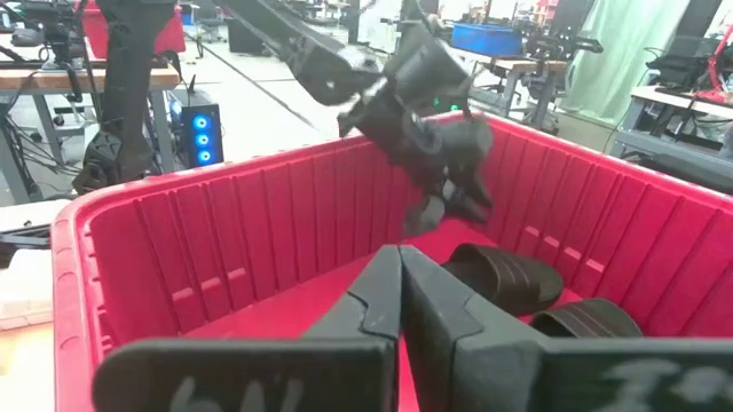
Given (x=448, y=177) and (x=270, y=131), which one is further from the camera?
(x=270, y=131)

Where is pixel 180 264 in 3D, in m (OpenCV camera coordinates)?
(-0.204, 0.067, 0.408)

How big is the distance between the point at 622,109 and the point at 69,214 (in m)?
5.467

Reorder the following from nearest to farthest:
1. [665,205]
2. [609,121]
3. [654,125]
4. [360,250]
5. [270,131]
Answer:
[665,205] < [360,250] < [654,125] < [270,131] < [609,121]

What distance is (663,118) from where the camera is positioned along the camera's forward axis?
2.554 meters

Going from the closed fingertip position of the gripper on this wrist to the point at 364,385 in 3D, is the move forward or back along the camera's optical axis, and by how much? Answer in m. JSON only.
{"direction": "back", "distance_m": 0.075}

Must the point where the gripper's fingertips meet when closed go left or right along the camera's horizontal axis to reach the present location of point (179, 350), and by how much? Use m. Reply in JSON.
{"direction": "left", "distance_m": 0.028}

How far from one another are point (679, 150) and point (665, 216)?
2.580 meters

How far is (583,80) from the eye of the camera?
474.9 cm

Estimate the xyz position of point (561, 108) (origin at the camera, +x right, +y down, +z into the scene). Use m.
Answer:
(2.616, -1.275, 4.920)

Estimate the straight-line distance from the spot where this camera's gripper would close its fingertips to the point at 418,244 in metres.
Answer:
0.521

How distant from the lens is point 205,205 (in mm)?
396

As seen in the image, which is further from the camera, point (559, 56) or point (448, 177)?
point (559, 56)

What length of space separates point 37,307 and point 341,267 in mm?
379

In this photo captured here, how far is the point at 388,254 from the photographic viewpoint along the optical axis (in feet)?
0.314

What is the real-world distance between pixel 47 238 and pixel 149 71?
305 mm

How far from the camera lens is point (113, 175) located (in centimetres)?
53.8

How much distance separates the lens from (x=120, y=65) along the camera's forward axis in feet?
1.555

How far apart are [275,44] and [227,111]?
11.712ft

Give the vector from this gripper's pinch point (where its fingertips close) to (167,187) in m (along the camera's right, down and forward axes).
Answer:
(-0.208, -0.035, 0.261)

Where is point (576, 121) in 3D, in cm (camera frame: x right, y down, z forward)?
(259.6, -100.8, 453.7)

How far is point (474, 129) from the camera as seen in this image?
1.325 ft

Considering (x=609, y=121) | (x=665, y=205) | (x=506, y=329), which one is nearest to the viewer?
(x=506, y=329)

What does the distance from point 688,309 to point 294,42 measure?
0.545m

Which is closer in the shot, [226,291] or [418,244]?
[226,291]

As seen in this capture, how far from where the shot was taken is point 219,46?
18.529 feet

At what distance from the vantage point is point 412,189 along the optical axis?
1.919 feet
